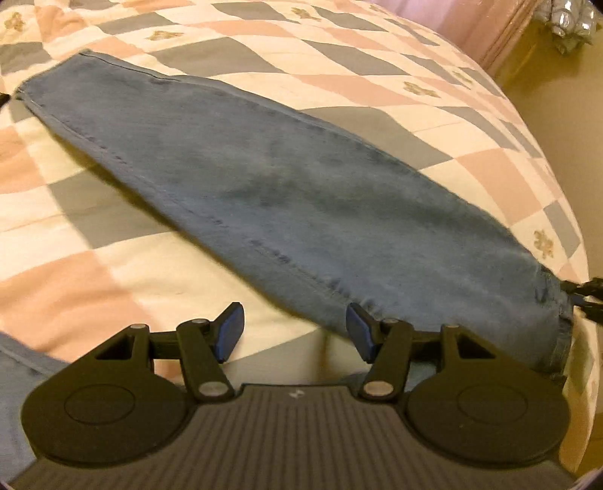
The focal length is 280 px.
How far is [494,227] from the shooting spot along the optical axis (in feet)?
0.998

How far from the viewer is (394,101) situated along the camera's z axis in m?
0.379

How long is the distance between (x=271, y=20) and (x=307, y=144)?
0.414 m

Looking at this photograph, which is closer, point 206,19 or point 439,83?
point 206,19

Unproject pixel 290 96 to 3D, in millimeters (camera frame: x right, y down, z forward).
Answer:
(-8, -186, 329)

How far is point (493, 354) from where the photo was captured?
0.218 ft

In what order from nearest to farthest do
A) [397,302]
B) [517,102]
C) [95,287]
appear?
[95,287] < [397,302] < [517,102]

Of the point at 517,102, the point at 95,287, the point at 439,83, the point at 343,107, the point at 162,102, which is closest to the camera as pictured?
the point at 95,287

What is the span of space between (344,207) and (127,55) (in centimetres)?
41.5

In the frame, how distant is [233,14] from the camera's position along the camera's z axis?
1.449 feet

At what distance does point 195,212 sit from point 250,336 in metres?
0.105

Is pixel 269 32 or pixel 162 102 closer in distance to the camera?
pixel 162 102

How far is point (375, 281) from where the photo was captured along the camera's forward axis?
0.219m

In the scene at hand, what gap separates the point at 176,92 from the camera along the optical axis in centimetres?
28.0

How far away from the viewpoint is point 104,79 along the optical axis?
0.889 ft

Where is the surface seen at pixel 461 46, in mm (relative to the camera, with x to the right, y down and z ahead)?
(1057, -1240, 1234)

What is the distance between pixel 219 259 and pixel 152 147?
13.4 cm

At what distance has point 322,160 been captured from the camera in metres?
0.272

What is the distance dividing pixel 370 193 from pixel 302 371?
7.04 inches

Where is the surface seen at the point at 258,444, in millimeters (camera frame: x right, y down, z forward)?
(-7, 40, 45)

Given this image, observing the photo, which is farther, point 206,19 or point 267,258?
point 206,19

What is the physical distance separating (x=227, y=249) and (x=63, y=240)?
15.0cm

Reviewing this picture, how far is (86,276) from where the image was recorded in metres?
0.171
